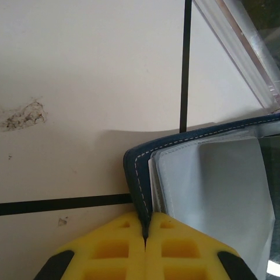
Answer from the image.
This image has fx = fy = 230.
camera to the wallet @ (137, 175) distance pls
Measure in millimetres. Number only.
82
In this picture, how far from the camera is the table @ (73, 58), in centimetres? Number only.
8.3
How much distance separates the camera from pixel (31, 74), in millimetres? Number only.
76
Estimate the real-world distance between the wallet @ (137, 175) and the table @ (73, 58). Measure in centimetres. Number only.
4.8
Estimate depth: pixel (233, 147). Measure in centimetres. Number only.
10.5
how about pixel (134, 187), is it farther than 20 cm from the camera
no
